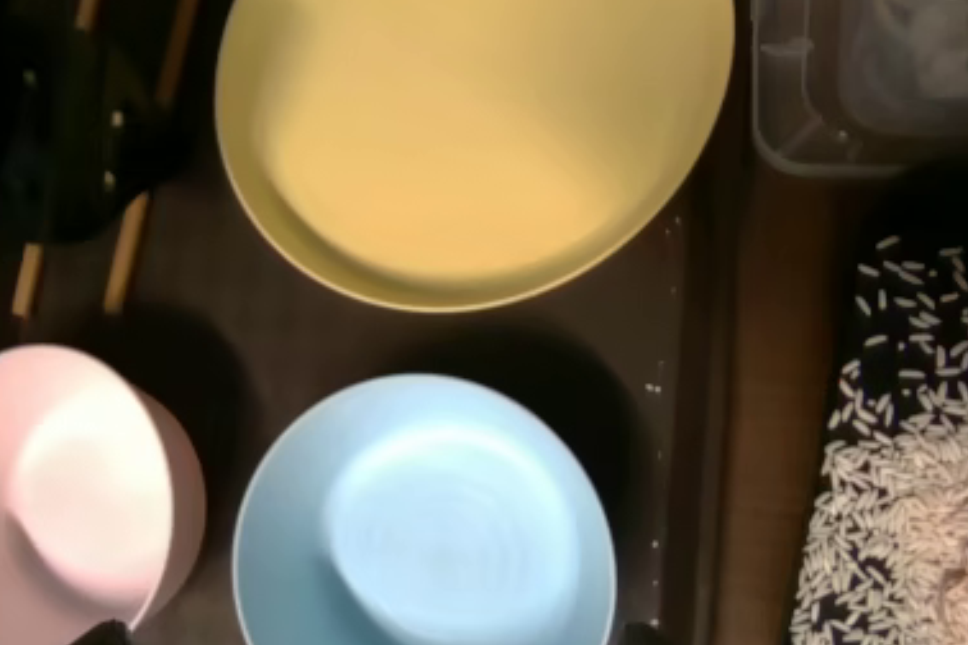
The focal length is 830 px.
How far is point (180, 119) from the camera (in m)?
0.349
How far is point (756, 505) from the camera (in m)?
0.267
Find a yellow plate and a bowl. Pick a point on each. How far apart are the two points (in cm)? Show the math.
Yellow plate: at (469, 75), depth ≈ 31.1 cm
Bowl: at (426, 561), depth ≈ 29.6 cm
Difference in the image plane ≈ 18.0 cm
Depth difference = 31.1 - 29.6 = 1.5 cm
Straight-line distance = sqrt(difference in the image plane^2 + depth difference^2) = sqrt(18.0^2 + 1.5^2) = 18.1 cm
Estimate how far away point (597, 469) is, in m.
0.283
